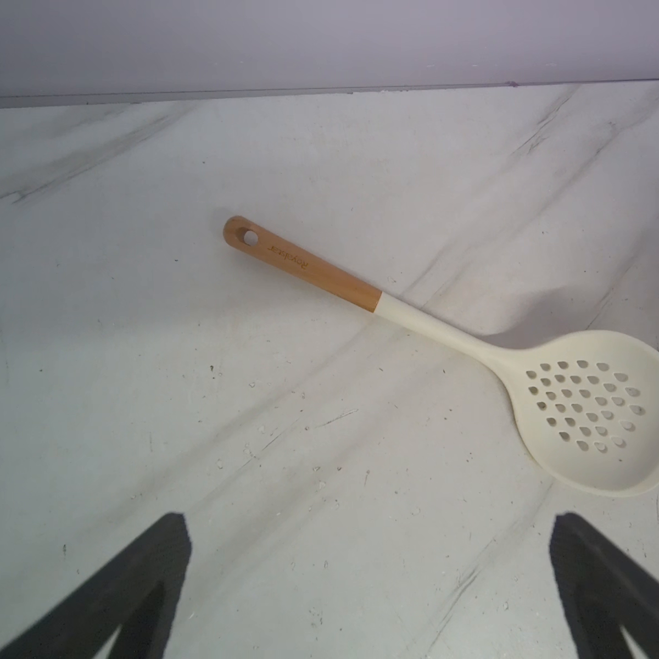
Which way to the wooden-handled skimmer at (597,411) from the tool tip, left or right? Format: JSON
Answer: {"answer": "right"}
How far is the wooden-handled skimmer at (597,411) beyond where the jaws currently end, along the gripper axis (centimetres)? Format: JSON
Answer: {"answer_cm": 15.9}
